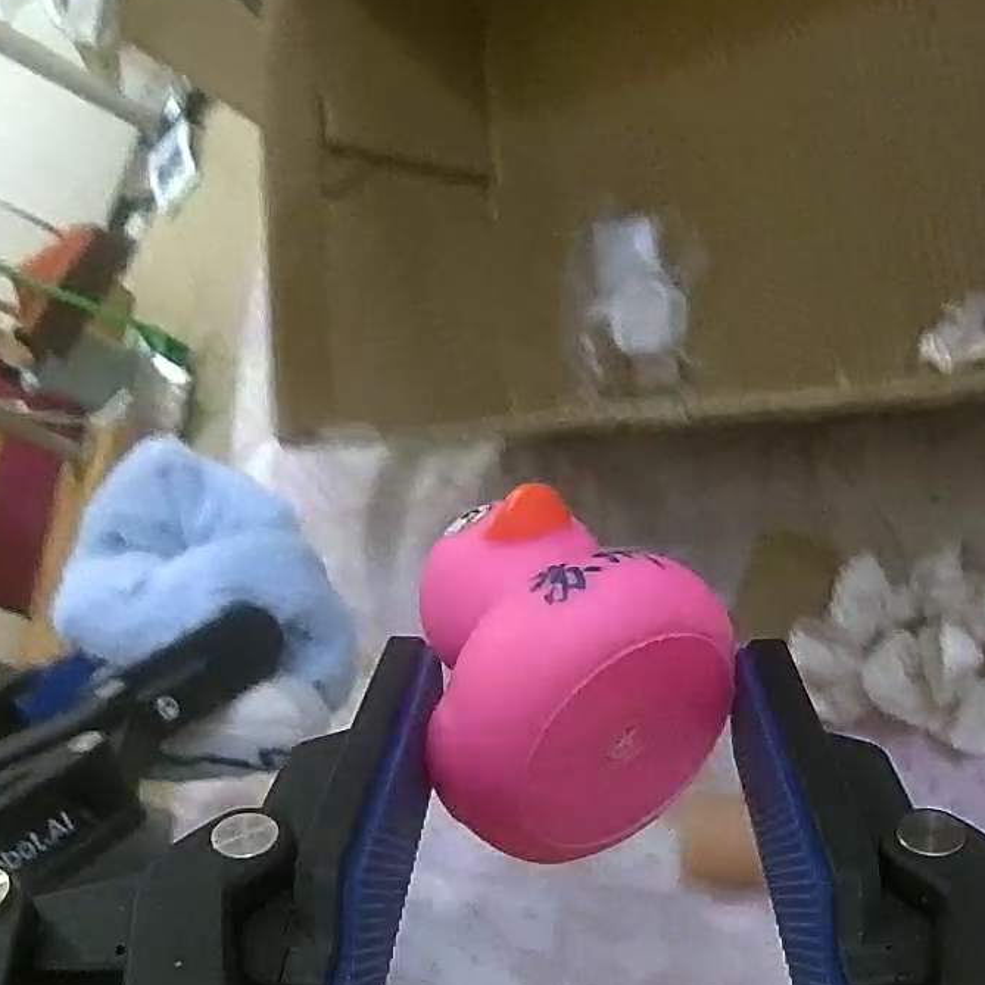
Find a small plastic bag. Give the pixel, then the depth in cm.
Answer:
(x=633, y=301), 28.9 cm
